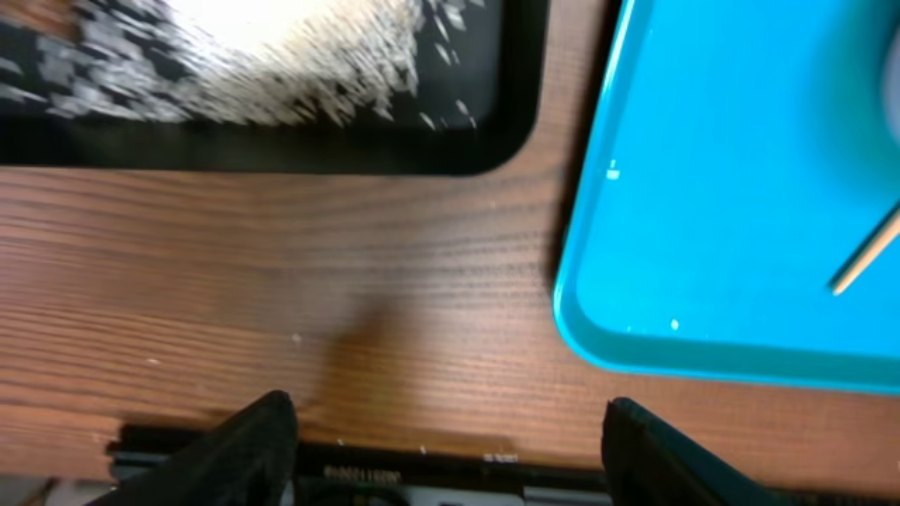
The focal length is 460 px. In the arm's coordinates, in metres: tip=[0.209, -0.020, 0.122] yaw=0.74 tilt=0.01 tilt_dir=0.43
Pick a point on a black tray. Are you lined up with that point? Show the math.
Black tray: at (380, 146)
Spot straight below the gripper: (447, 200)
Offset right in the image: about -0.028 m
Offset up in the image: about 0.029 m
Image right, in the arm's axes = (cos(yaw), sin(yaw)) = (cos(0.74), sin(0.74)) = (0.738, 0.674)
Image up, in the arm's axes = (-sin(yaw), cos(yaw)) = (-0.674, 0.738)
Move = offset right * image right + offset up * image up = -0.028 * (0.738, 0.674) + 0.029 * (-0.674, 0.738) = (-0.040, 0.003) m
Goal = tip + move = (0.209, -0.020) + (-0.040, 0.003) = (0.169, -0.017) m
Distance to move = sqrt((-0.040)^2 + 0.003^2) = 0.040 m
Lined up (within 0.02 m)? 0.040 >= 0.02, so no
